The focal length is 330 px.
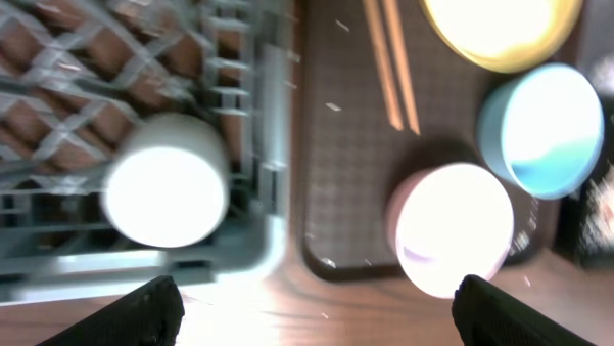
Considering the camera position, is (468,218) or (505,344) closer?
(505,344)

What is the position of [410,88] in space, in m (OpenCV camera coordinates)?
(0.097, -0.080, 0.312)

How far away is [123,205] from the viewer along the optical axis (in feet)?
0.567

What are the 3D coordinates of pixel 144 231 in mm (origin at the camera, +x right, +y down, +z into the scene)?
(-87, 32, 179)

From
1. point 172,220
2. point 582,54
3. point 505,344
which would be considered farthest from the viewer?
point 582,54

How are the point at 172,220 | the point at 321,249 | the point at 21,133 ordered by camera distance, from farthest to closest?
the point at 321,249 > the point at 21,133 > the point at 172,220

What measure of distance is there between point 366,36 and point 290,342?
0.962 feet

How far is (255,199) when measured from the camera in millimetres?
259

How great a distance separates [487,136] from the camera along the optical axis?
0.321 m

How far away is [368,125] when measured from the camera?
307 millimetres

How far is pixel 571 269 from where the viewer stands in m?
0.401

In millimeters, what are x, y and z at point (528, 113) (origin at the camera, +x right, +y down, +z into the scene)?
(235, -63, 344)

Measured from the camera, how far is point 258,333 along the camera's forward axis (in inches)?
12.14

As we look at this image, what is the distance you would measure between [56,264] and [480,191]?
0.335m

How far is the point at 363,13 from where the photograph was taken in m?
0.290

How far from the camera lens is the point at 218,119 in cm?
26.8

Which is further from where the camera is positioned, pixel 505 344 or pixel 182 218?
pixel 182 218

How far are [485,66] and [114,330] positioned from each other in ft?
1.169

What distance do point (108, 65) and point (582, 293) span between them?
1.885ft

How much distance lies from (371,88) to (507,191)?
0.195m

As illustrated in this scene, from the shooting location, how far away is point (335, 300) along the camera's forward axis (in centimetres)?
32.3

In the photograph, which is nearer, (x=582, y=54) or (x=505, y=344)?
(x=505, y=344)

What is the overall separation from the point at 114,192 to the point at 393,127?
23.6 cm
